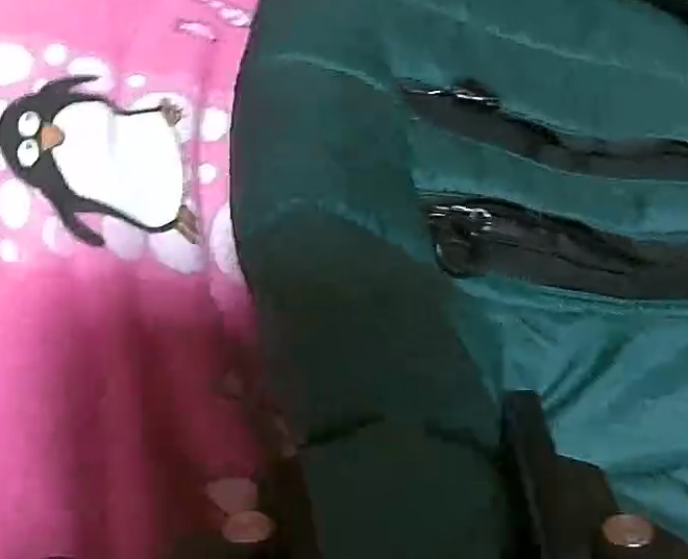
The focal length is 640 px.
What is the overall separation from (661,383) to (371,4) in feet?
0.43

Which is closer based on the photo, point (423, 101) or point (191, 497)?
point (191, 497)

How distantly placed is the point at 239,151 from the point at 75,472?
7.3 cm

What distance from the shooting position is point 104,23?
0.17 meters

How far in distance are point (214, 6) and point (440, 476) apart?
0.17m

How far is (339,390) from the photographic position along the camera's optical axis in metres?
0.10

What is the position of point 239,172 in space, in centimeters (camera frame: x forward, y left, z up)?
(13.0, 2.2, 2.2)

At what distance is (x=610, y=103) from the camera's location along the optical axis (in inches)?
7.27

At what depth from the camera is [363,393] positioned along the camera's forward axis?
0.10 meters

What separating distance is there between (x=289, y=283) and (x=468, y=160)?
62mm

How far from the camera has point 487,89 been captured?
170mm

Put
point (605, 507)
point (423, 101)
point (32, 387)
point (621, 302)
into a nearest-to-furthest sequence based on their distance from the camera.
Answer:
point (605, 507), point (32, 387), point (621, 302), point (423, 101)

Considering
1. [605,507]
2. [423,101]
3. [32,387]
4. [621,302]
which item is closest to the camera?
[605,507]

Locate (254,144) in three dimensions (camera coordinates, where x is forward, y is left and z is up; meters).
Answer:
(0.132, 0.019, 0.028)

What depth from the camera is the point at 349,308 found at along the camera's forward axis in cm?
11.0

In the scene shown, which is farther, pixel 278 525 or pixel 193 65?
pixel 193 65

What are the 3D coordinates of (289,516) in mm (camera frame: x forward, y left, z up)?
(84, 8, -32)

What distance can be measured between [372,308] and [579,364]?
48 millimetres

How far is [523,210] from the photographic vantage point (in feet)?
0.48

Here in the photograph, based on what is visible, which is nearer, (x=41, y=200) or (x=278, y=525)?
(x=278, y=525)

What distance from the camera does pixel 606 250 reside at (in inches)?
5.71

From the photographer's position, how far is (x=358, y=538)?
3.28 inches

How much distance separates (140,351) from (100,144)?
0.177 ft
